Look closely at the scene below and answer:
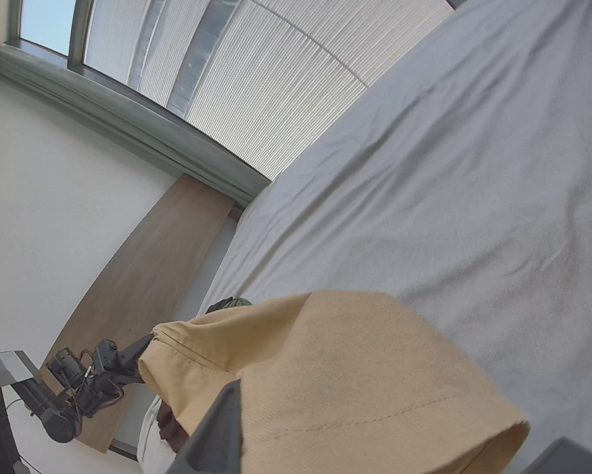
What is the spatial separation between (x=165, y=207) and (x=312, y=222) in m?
0.976

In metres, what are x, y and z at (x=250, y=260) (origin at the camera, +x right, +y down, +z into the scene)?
(-0.151, 0.078, 0.758)

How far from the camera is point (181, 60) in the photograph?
3.234ft

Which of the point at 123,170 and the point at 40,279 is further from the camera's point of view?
the point at 123,170

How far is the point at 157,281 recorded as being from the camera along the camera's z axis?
36.46 inches

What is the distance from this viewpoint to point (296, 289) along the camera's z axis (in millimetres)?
440

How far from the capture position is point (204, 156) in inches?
48.25

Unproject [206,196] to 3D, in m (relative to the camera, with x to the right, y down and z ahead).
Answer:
(-0.550, -0.261, 1.355)

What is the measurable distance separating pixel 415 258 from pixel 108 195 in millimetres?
1415

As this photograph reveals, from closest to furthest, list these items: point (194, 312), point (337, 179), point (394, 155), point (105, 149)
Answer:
point (394, 155)
point (337, 179)
point (194, 312)
point (105, 149)

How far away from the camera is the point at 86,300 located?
2.234 ft

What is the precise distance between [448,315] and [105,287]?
1135mm

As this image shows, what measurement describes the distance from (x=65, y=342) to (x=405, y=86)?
149.0 cm

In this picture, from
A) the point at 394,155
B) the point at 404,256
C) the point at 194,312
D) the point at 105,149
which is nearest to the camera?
the point at 404,256

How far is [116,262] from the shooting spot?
84.3cm

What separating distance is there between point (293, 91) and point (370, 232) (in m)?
1.024

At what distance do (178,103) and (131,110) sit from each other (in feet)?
0.924

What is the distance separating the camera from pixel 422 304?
22.6cm

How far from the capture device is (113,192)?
3.377 feet

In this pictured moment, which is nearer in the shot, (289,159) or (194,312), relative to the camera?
(194,312)

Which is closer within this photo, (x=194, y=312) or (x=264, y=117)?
(x=194, y=312)

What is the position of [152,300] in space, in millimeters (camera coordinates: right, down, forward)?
(-642, 282, 870)

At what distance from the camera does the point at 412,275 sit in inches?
10.19
